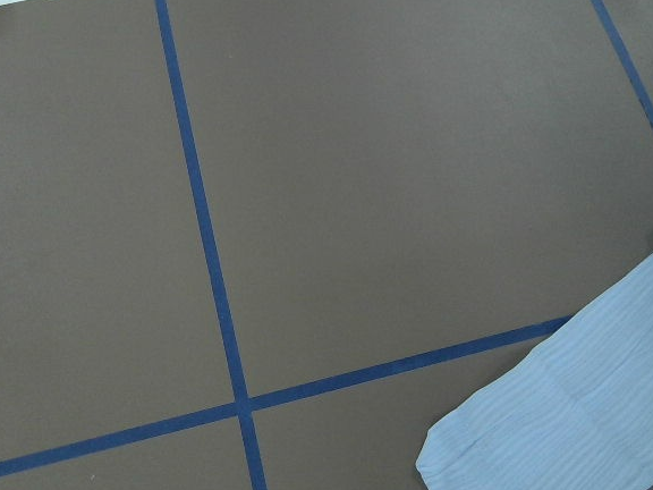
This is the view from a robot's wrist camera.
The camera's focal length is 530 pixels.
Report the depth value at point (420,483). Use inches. 14.9 in
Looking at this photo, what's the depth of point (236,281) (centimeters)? 41.0 cm
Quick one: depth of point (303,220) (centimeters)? 42.6 cm
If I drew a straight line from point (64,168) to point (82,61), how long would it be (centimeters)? 10.2 cm
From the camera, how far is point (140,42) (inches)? 18.3 in
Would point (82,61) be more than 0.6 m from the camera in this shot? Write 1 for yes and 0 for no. 0
